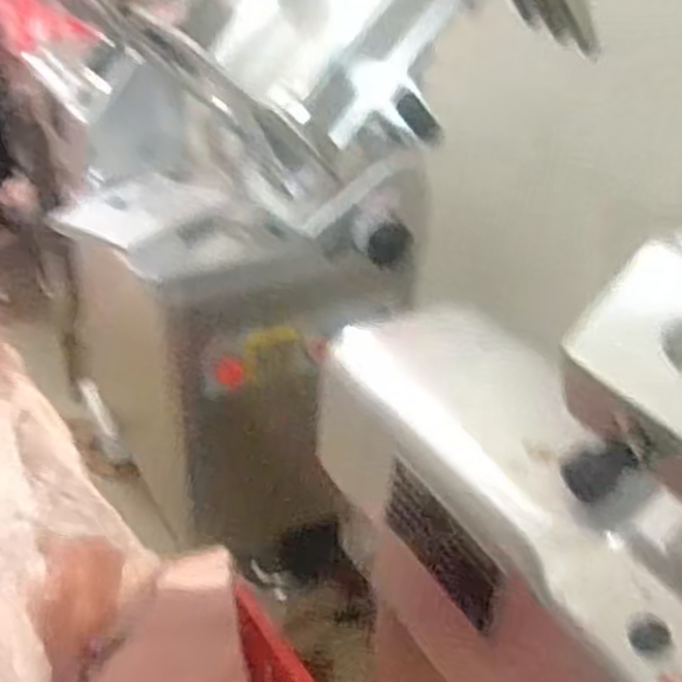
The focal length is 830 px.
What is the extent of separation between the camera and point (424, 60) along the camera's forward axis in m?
1.115

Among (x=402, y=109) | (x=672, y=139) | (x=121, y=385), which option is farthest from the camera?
(x=121, y=385)

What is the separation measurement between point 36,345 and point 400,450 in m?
2.106

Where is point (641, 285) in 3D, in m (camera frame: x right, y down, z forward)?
(0.115, -0.020, 0.323)

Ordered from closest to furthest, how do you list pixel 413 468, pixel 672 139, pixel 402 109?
pixel 413 468
pixel 402 109
pixel 672 139

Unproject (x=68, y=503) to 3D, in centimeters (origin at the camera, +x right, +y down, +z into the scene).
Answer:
(-10.8, 6.6, 32.4)

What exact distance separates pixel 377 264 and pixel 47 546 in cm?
91.0

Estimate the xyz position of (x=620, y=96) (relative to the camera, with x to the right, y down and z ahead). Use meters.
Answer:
(0.398, -0.343, 1.227)

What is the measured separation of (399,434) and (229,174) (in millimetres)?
913

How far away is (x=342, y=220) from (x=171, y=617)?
57.6 cm

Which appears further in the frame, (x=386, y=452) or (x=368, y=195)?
(x=368, y=195)

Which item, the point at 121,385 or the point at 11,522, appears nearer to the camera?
the point at 11,522

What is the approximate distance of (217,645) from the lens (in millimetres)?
837

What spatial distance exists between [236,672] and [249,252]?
21.95 inches

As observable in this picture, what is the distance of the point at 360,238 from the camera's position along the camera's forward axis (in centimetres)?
115.9

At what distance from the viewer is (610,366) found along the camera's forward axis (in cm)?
31.4

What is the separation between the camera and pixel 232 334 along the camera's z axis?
1.171 m

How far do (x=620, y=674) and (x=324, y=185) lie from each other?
85.6 centimetres

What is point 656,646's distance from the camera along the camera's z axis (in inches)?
16.28

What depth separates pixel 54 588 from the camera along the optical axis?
0.980 ft

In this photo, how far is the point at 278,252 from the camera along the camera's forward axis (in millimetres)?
1126

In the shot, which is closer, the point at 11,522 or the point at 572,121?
the point at 11,522

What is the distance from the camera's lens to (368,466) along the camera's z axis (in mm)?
611
